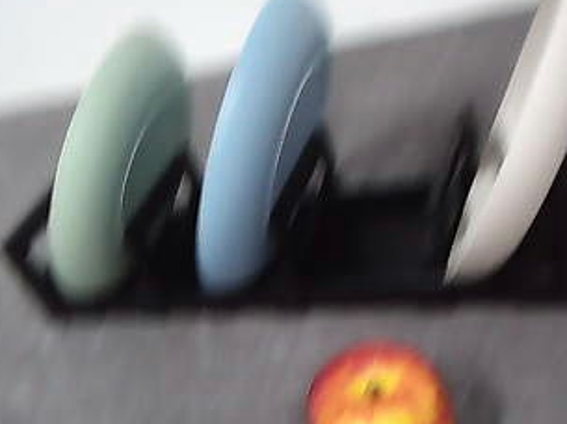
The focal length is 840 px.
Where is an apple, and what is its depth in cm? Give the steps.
Pixel: (380, 421)
Edges: (307, 420), (454, 420)
Apparent span = 454 − 307 = 147 px
True span ≈ 6.9 cm
Distance from the camera = focal length × true span / apparent span = 840 × 6.9 / 147 = 39.4 cm
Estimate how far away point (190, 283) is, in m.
0.590
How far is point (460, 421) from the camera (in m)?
0.443
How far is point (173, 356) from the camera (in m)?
0.572
